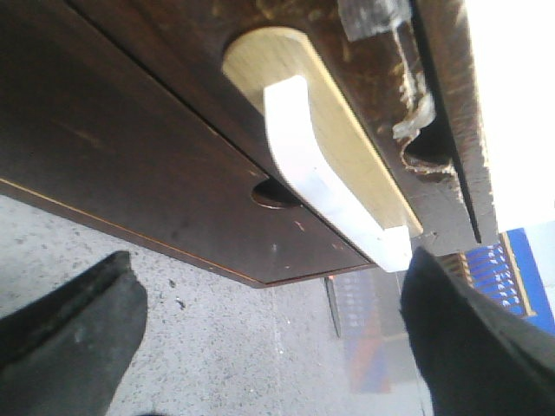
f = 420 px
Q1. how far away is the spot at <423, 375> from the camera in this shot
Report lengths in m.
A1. 0.098m

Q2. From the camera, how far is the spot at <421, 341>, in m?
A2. 0.099m

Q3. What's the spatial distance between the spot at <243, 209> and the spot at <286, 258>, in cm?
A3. 10.0cm

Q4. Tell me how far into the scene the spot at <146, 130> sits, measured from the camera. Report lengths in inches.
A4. 6.4in

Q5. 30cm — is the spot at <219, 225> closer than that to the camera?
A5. yes

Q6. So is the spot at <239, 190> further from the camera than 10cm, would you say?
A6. yes

